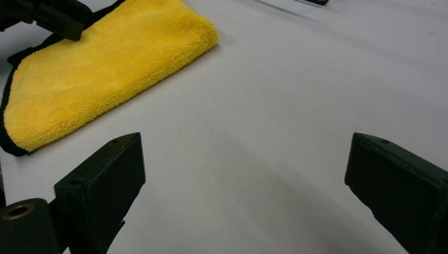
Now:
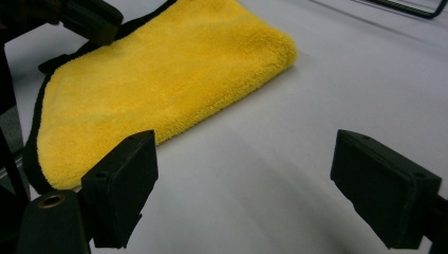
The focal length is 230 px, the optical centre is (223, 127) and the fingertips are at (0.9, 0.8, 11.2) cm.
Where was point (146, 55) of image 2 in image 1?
[100, 43]
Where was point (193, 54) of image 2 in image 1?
[138, 40]
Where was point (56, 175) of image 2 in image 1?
[19, 135]
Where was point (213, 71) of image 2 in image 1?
[151, 51]
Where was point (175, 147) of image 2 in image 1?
[122, 112]
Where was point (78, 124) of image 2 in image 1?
[39, 97]
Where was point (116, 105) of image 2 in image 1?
[73, 82]
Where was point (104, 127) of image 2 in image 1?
[60, 98]
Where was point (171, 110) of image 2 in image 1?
[116, 82]
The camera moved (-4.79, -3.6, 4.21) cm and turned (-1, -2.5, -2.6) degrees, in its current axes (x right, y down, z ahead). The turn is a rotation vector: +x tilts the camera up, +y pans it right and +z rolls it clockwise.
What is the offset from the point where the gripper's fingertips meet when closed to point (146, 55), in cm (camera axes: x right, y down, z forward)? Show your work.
In image 1: (100, 43)
Lens distortion: small
Without the rotation = (100, 43) rotated by (1, 2.5, 2.6) degrees = (116, 35)
Disparity in x = 116 − 146 = -30 px
Pixels from centre = 116 − 223 = -107 px
Depth = (focal length × move right − pixels from centre × move ahead) ÷ disparity = (230 × (-4.79) − (-107) × 4.21) ÷ (-30) = (-1101.7 − (-450.47)) ÷ (-30) = -651.23 ÷ (-30) = 21.7 cm
Right of the camera = (x − centre x) × depth ÷ focal length = (146 − 223) × 21.7 ÷ 230 = -7.3 cm
Down from the camera = (y − centre y) × depth ÷ focal length = (55 − 127) × 21.7 ÷ 230 = -6.8 cm
From the fingertips = (right, down, depth) − fingertips = (-7.3, -6.8, 21.7) − (0.9, 0.8, 11.2) = (-8.2, -7.6, 10.5) cm
Is that point where the fingertips would close? no
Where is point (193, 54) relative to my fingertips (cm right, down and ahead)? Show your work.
In image 1: (138, 40)
Lens distortion: small
Without the rotation = (138, 40) rotated by (1, 2.5, 2.6) degrees = (153, 33)
Disparity in x = 153 − 193 = -40 px
Pixels from centre = 153 − 223 = -70 px
Depth = (focal length × move right − pixels from centre × move ahead) ÷ disparity = (230 × (-4.79) − (-70) × 4.21) ÷ (-40) = (-1101.7 − (-294.7)) ÷ (-40) = -807 ÷ (-40) = 20.2 cm
Right of the camera = (x − centre x) × depth ÷ focal length = (193 − 223) × 20.2 ÷ 230 = -2.6 cm
Down from the camera = (y − centre y) × depth ÷ focal length = (54 − 127) × 20.2 ÷ 230 = -6.4 cm
From the fingertips = (right, down, depth) − fingertips = (-2.6, -6.4, 20.2) − (0.9, 0.8, 11.2) = (-3.5, -7.2, 9.0) cm
Is that point where the fingertips would close? no
